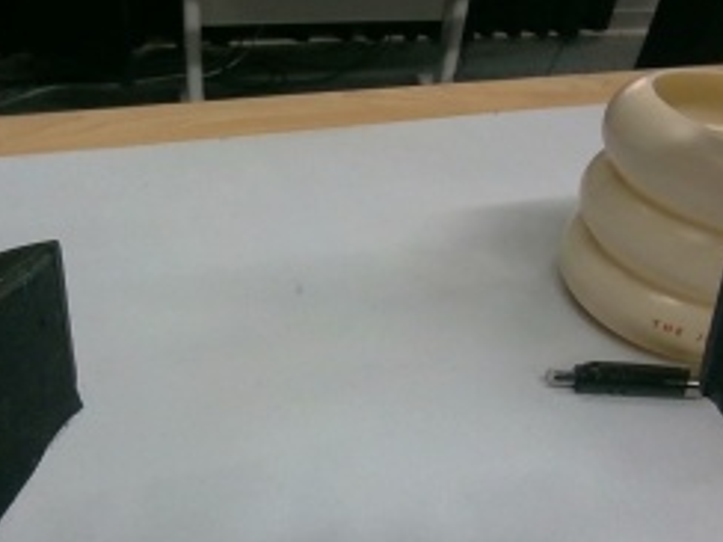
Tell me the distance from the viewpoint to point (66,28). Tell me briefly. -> Maybe 157.8 cm.
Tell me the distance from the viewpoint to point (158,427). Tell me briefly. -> Maybe 22.7 cm.
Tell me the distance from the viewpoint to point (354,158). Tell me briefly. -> Maybe 39.0 cm.
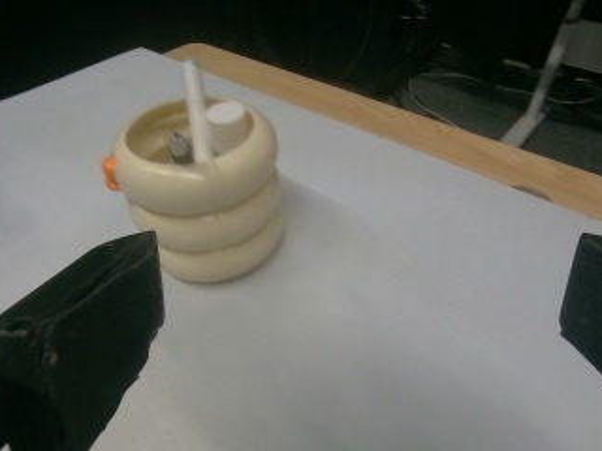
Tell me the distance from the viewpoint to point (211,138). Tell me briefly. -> Maybe 27.3 cm.
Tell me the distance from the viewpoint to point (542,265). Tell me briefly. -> Maybe 29.2 cm.
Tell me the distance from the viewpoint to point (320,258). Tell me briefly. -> Maybe 30.5 cm.
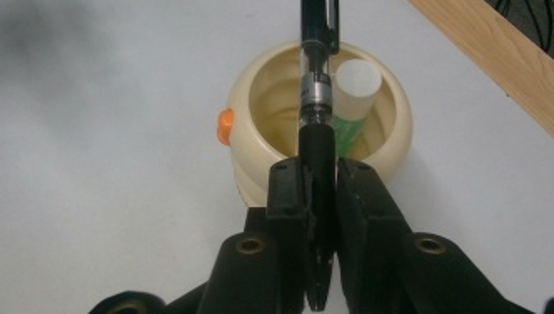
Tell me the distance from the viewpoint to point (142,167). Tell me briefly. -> Maybe 27.8 cm.
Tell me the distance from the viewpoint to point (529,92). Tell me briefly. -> Maybe 34.6 cm.
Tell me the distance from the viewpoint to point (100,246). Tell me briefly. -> Maybe 25.1 cm.
